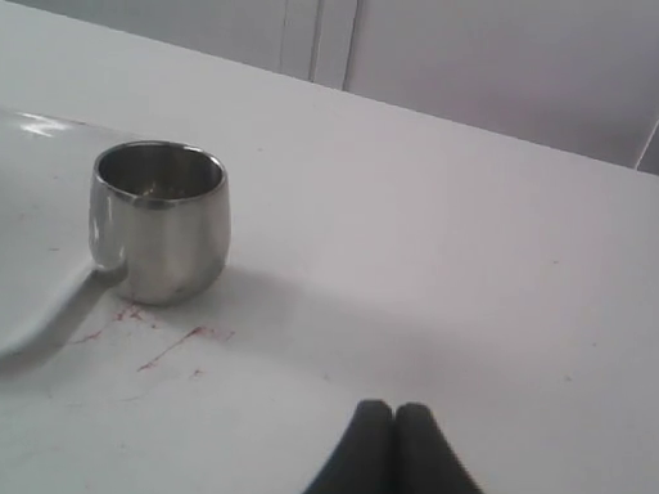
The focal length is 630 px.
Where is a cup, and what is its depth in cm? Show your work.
Pixel: (159, 223)
Edges: (159, 140), (159, 305)
Apparent size = 305 − 140 = 165 px
Actual size ≈ 9.8 cm
Distance from the camera = focal length × actual size ÷ apparent size = 630 × 9.8 ÷ 165 = 37.4 cm
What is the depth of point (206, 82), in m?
0.690
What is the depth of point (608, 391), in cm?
40.9
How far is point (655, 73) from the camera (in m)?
1.016
